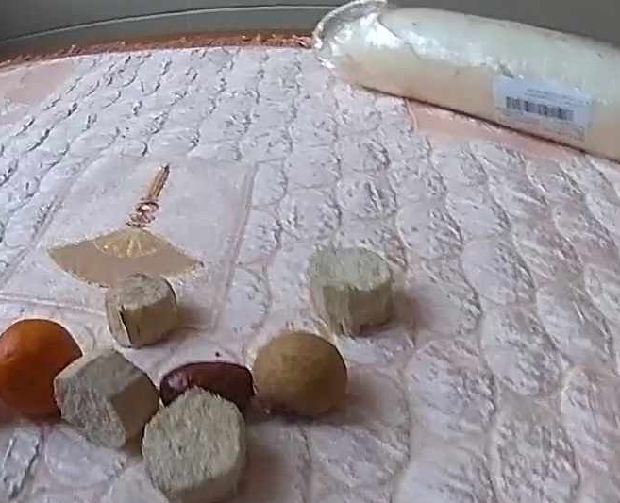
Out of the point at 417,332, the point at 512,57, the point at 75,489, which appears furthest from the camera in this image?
the point at 512,57

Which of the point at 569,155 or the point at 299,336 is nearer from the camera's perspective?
the point at 299,336

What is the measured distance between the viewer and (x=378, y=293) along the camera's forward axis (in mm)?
206

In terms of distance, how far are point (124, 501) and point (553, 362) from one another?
15.8 cm

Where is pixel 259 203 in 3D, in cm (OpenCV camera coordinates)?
(-2.5, -2.4, 28.7)

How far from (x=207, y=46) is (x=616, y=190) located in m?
0.373

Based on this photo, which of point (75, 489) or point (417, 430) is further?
point (417, 430)

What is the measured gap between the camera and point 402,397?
0.188 metres

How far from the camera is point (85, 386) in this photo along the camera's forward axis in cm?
16.0

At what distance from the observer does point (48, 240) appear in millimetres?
266

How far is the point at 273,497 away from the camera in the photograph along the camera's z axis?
0.511 ft

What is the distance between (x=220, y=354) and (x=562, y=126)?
0.260 m

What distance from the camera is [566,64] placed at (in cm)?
31.7

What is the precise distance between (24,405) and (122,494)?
47mm

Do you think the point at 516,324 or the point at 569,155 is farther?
the point at 569,155

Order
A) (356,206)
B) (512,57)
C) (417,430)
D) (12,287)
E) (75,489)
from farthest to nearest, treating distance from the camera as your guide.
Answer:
(512,57) > (356,206) > (12,287) > (417,430) > (75,489)

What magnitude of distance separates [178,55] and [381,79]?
203 millimetres

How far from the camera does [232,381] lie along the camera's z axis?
17.5 centimetres

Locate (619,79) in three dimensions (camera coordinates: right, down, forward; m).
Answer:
(0.186, -0.113, 0.305)

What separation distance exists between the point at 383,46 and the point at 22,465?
12.63 inches

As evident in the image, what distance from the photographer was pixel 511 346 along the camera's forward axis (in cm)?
20.7

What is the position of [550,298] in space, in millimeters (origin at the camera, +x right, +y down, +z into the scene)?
(101, 15, 229)

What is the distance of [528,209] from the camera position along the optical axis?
287 millimetres
